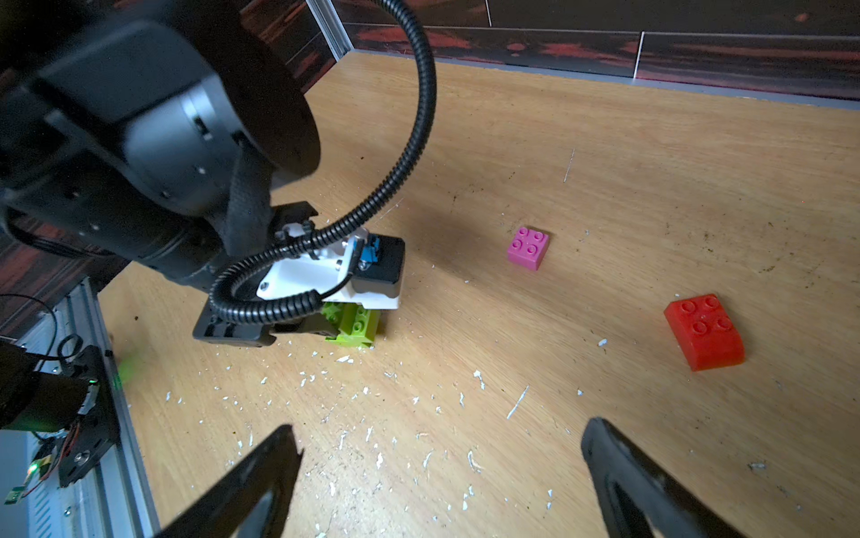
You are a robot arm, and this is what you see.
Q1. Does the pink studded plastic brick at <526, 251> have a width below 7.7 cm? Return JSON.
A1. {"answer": true}

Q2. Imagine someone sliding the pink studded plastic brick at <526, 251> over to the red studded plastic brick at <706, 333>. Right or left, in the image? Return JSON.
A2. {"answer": "right"}

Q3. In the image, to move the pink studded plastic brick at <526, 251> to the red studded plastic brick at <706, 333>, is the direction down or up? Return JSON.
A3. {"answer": "down"}

